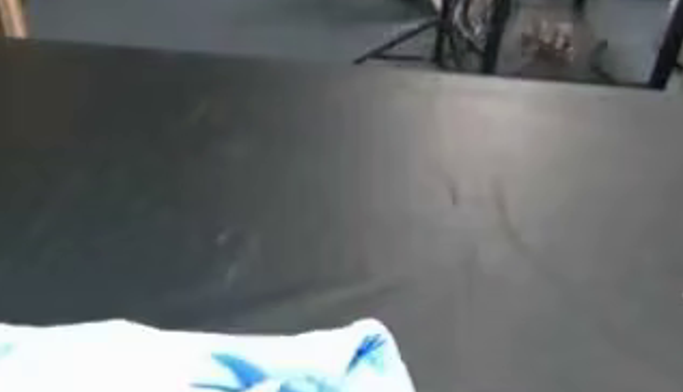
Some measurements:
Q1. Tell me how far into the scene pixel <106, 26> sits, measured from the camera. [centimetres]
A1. 286.9 cm

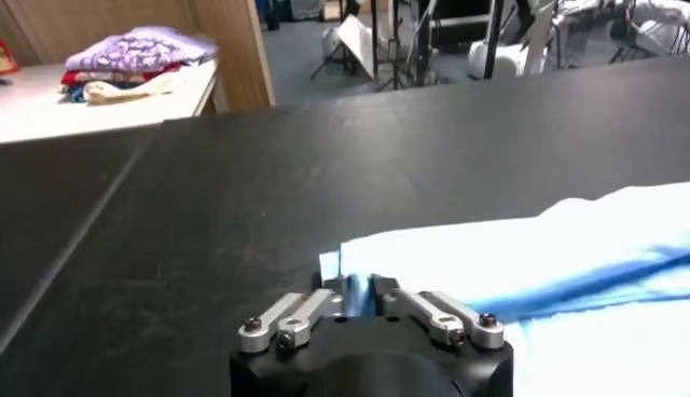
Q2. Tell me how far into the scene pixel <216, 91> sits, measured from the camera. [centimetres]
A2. 106.5 cm

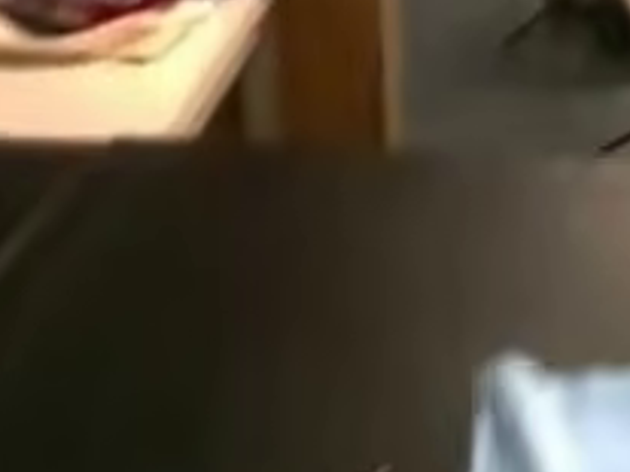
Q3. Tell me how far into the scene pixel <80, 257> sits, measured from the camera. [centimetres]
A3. 55.3 cm

